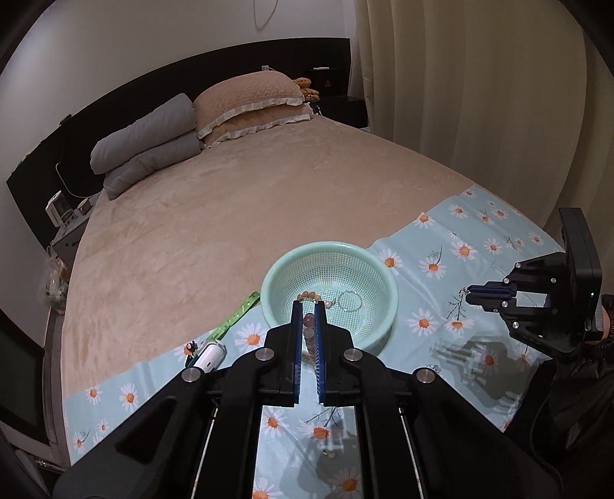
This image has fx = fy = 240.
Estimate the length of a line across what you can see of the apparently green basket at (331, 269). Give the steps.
Real size ≈ 21.1 cm
Edges: (265, 275), (397, 306)
Size in the image = √((397 - 265)² + (306 - 275)²) = 136 px
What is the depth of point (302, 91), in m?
1.439
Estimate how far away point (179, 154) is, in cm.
104.3
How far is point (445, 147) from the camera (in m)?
1.169
